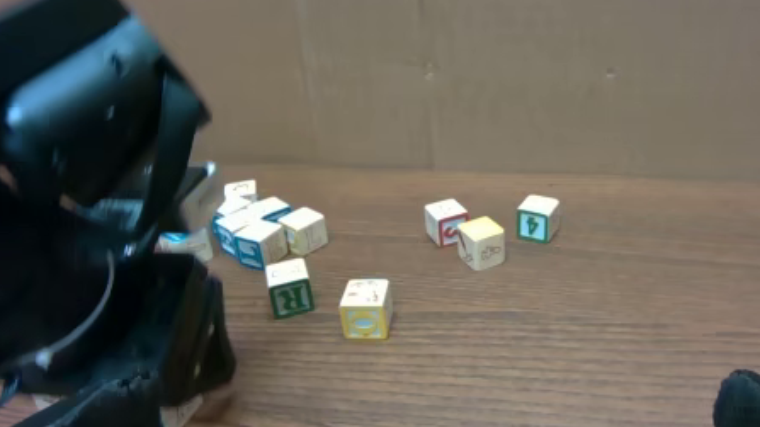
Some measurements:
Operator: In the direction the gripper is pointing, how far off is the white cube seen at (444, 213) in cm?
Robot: That'd be 36.0 centimeters.
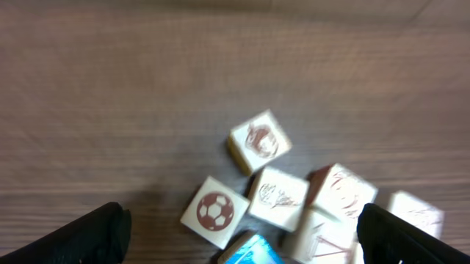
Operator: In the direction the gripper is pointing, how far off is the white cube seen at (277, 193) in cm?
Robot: That'd be 4.2 centimeters.
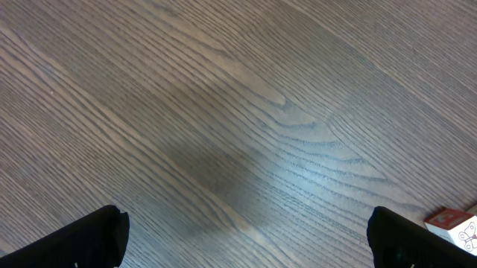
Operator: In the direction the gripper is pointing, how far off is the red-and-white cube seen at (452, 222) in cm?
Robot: That'd be 9.4 centimeters.
